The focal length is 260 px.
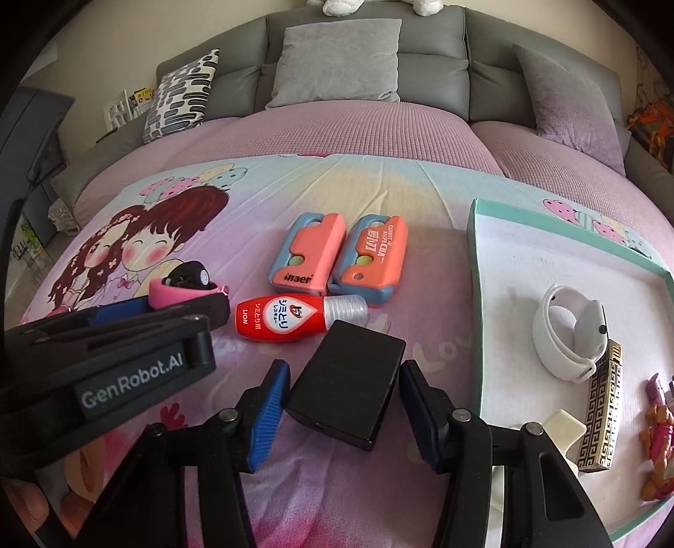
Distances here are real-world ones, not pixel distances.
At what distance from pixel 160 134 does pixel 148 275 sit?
1.025 metres

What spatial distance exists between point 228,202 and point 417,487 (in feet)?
0.942

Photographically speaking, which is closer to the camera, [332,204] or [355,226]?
[355,226]

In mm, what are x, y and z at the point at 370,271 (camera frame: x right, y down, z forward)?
(17, -15, 148)

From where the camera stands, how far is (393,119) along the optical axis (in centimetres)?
42.7

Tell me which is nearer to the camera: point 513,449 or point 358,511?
point 513,449

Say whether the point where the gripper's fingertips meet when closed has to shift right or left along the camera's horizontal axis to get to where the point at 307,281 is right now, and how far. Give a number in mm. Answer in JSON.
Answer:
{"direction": "left", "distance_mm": 21}

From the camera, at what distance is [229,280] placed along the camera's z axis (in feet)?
0.583

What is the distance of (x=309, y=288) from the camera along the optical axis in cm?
14.9

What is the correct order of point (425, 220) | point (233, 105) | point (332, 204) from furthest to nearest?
point (233, 105), point (332, 204), point (425, 220)

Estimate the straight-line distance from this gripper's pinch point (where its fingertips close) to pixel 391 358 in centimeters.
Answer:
3.0

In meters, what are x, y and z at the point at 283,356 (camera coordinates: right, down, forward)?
(-0.033, 0.033, 0.141)

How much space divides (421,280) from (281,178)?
0.200 m

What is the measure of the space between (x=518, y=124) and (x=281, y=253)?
86.7cm

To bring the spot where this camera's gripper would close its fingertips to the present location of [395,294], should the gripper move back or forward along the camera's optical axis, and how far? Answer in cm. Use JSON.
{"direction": "forward", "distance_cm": 3.0}

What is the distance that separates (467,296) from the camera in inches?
6.05

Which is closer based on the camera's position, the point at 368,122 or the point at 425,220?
the point at 425,220

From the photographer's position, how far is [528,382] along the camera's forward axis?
111mm

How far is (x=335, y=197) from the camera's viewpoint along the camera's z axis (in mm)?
231

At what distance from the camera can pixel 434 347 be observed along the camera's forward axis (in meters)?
0.136

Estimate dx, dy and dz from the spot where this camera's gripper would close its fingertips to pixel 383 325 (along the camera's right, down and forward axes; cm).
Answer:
(2.3, -2.1, 1.9)

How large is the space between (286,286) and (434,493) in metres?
0.137

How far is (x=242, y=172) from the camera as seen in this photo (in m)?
0.293

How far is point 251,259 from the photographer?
7.40 inches

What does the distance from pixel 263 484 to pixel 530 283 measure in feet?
0.681

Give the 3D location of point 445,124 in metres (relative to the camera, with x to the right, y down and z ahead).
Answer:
(0.223, -0.376, 0.436)

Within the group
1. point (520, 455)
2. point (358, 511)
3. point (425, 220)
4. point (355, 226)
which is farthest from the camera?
point (425, 220)
